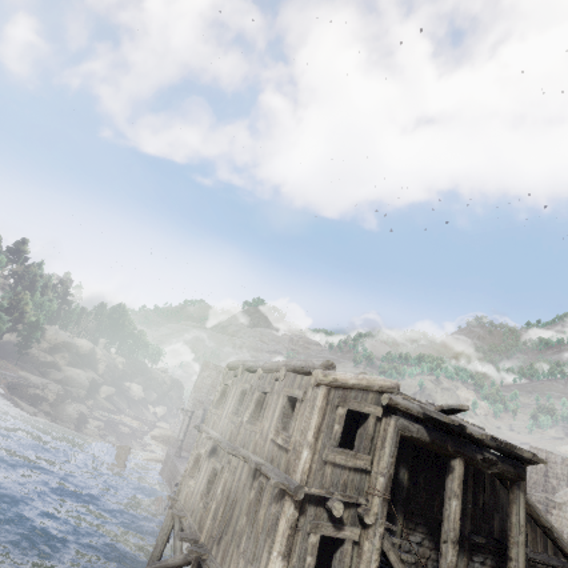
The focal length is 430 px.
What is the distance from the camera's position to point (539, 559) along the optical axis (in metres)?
15.5

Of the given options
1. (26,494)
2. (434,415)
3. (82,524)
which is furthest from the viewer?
(26,494)

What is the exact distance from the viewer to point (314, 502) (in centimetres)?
1074

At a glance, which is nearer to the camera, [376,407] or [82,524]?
[376,407]

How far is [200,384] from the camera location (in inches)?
3108

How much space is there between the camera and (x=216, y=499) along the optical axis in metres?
14.2

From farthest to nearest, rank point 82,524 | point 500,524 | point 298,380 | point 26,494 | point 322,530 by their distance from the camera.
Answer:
point 26,494, point 82,524, point 500,524, point 298,380, point 322,530

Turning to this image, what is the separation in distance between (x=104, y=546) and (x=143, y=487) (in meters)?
14.6

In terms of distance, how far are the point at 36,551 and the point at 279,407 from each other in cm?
1693

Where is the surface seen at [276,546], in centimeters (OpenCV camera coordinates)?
(-22, 575, 1019)

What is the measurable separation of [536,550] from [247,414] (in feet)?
34.6

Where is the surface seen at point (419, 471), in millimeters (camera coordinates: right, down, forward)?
(4158, 5773, 14392)

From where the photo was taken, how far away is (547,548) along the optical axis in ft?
52.3

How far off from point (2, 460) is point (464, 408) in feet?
115

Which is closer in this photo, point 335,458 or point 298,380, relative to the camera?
point 335,458

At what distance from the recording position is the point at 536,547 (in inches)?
621

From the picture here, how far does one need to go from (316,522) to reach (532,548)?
31.2ft

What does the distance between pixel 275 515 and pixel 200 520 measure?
214 inches

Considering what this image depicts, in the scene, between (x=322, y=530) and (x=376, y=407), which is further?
(x=376, y=407)

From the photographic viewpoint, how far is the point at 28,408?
183 ft

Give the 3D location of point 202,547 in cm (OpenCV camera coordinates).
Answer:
(-249, 768, 1339)

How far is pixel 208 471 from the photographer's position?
16.1 m

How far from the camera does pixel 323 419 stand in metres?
11.3
